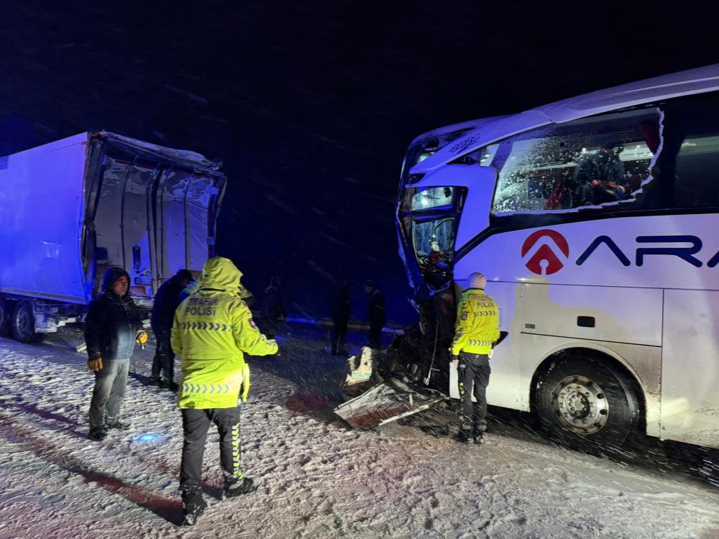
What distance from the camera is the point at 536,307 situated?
16.4 ft

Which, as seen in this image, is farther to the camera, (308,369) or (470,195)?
(308,369)

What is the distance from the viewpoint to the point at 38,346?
9.78 m

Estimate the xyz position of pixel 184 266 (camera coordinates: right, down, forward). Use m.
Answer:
(-3.65, -0.05, 9.72)

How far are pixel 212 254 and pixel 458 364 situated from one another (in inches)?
269

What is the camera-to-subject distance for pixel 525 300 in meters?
5.05

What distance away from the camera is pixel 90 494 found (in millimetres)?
3512

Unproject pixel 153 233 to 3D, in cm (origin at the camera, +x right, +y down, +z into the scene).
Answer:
(-414, -73, 938)

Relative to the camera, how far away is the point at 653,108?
14.7ft

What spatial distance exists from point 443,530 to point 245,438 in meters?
2.38

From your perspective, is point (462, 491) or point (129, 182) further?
point (129, 182)

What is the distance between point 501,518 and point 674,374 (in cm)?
225

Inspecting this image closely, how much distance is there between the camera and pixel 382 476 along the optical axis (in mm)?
3990

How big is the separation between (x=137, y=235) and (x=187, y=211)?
1096 mm

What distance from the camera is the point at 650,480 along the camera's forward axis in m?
4.20

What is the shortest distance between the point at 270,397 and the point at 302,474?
249 cm

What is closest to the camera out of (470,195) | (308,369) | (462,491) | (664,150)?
(462,491)

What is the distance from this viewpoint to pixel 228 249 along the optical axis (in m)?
23.9

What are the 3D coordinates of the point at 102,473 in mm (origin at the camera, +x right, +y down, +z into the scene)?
(-2139, 1696, 3881)

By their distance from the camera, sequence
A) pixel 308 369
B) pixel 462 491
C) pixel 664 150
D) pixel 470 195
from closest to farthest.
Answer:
pixel 462 491, pixel 664 150, pixel 470 195, pixel 308 369

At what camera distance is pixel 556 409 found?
4.91 m

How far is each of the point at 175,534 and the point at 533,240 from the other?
13.7ft

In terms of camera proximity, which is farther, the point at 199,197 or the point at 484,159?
the point at 199,197
